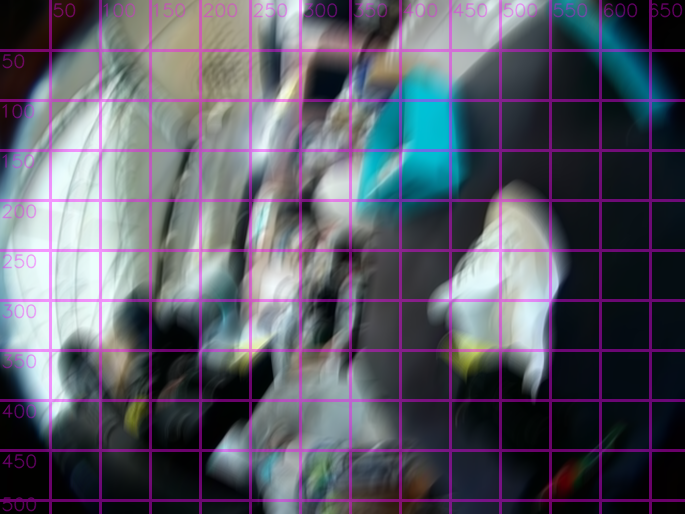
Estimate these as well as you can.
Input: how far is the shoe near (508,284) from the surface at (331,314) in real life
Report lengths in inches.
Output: approx. 53.9 inches
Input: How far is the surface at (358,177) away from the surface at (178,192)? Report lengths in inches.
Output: approx. 247.0 inches
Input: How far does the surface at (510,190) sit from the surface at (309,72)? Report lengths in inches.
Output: approx. 252.6 inches
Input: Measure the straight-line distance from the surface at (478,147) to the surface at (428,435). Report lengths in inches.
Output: approx. 24.9 inches
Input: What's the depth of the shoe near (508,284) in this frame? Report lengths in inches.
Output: approx. 7.6 inches
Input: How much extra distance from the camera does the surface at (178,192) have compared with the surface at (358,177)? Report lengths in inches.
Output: approx. 133.4 inches
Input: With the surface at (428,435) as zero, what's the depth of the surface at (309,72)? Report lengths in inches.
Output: approx. 150.6 inches
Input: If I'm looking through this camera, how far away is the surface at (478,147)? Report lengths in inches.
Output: approx. 14.5 inches
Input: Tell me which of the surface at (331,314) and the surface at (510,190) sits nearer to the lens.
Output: the surface at (510,190)
